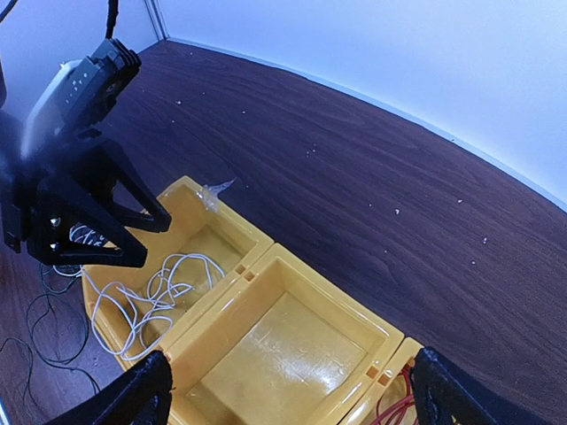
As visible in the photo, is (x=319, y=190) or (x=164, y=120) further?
(x=164, y=120)

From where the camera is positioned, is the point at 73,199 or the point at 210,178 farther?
the point at 210,178

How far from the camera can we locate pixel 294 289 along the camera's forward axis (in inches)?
9.91

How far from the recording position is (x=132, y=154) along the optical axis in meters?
0.43

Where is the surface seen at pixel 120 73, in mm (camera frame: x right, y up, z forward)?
(-98, 80, 145)

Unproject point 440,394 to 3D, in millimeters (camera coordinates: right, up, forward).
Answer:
(46, -56, 71)

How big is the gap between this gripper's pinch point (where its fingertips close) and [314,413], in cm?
17.6

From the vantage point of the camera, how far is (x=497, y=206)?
0.32 meters

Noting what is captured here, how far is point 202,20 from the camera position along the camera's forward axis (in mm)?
601

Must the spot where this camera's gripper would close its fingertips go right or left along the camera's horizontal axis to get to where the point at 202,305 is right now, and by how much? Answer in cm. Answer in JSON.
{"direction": "left", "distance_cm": 6.4}

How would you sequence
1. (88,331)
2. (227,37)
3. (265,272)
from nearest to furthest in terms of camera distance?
1. (265,272)
2. (88,331)
3. (227,37)

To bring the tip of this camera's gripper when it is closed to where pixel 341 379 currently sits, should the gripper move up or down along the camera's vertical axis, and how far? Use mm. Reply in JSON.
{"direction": "down", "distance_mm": 94}

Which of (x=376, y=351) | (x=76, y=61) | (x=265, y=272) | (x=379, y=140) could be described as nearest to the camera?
(x=76, y=61)

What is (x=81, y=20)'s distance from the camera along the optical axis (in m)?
0.54

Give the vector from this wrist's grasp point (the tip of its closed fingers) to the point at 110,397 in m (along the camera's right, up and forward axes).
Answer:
(-0.048, 0.006, -0.033)

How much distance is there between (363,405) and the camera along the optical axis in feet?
0.52

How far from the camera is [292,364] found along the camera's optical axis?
24.6cm

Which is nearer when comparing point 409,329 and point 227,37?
point 409,329

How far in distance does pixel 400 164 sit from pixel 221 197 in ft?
0.76

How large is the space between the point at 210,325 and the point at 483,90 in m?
0.42

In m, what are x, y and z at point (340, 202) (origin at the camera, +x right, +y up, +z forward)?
(0.061, 0.010, 0.343)

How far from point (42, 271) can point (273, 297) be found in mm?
339

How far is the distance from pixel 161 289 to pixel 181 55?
57.7cm

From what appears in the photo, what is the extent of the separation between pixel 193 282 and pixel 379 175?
25.1 centimetres

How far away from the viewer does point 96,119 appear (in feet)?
0.57

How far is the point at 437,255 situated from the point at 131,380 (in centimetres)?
30.4

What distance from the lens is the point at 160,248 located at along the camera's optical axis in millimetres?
293
